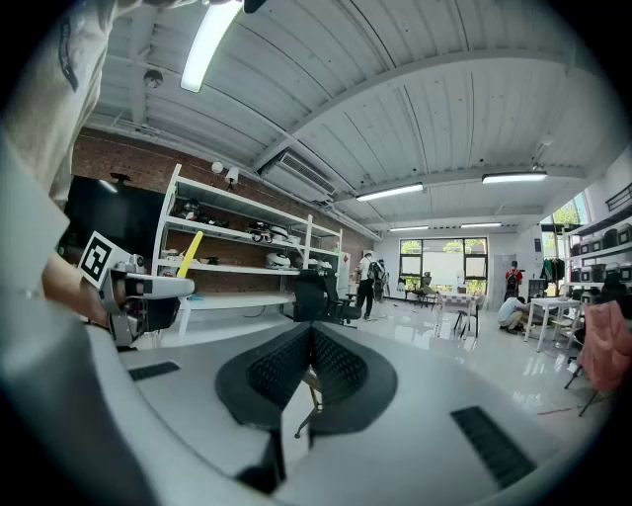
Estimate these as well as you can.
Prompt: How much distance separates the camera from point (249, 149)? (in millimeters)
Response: 2069 millimeters

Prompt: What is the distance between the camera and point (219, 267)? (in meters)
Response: 1.471 meters

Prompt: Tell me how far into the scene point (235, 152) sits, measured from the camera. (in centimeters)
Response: 212.0 centimeters

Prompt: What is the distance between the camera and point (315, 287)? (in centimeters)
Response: 231.3 centimeters

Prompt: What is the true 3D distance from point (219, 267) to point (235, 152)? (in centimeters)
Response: 200.2 centimeters

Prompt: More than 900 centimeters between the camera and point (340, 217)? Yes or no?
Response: No

